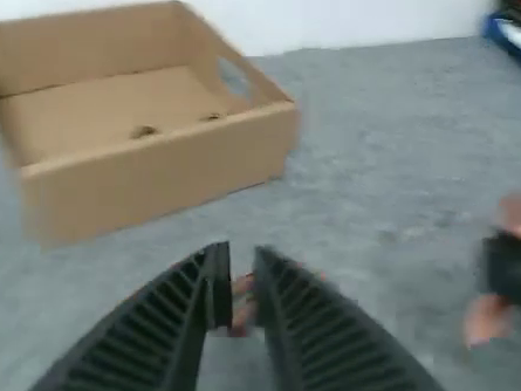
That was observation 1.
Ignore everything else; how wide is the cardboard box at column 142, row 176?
About 0.20 m.

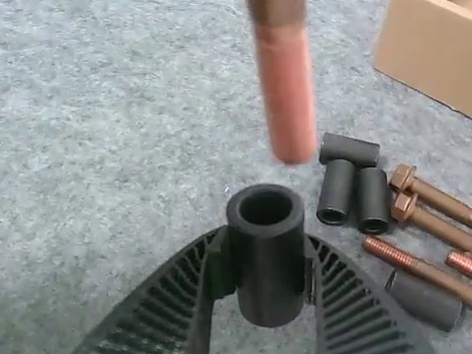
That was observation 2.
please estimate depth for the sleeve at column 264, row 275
Somewhere near 0.12 m.

